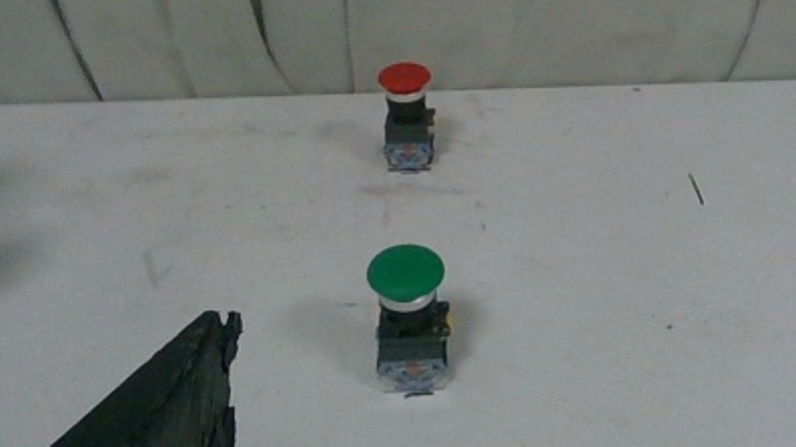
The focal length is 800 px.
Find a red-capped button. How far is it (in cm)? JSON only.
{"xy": [404, 77], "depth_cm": 57.7}
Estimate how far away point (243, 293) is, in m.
0.49
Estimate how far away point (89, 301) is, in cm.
49.4
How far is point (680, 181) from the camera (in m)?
0.59
